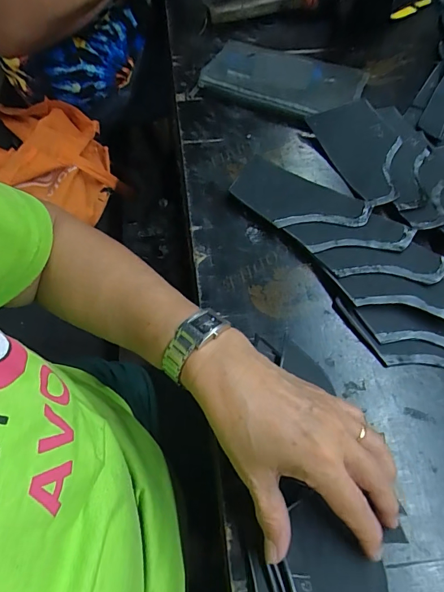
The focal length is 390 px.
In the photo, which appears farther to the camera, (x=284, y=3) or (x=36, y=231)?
(x=284, y=3)

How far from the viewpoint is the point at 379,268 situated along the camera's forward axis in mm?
372

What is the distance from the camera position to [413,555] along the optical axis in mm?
275

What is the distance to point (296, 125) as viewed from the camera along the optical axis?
48.2 centimetres

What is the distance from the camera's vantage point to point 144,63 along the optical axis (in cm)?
68.7

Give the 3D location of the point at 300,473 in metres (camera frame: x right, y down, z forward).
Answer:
(0.047, 0.106, 0.233)

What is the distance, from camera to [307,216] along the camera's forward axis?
404mm

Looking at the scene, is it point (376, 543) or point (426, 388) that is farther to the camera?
point (426, 388)

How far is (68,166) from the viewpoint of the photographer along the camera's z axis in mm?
642

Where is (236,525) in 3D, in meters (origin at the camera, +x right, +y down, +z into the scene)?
(0.011, 0.166, 0.282)

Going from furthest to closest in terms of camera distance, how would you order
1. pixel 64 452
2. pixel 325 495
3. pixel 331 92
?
pixel 331 92
pixel 325 495
pixel 64 452

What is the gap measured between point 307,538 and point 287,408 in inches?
3.91

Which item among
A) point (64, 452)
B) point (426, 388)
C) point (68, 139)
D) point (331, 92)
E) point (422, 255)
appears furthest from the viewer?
point (68, 139)

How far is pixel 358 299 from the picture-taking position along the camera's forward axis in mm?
352

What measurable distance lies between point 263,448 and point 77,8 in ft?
1.944

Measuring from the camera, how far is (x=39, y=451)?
0.196 metres

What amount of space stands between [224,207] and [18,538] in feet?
1.108

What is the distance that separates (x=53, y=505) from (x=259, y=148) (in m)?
0.416

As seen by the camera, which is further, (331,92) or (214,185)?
(331,92)

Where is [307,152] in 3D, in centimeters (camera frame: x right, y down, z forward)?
(10.2, -17.1, 46.5)

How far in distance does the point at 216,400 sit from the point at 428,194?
332 millimetres

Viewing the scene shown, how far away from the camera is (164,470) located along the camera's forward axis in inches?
14.02

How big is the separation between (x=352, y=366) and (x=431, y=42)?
19.55 inches
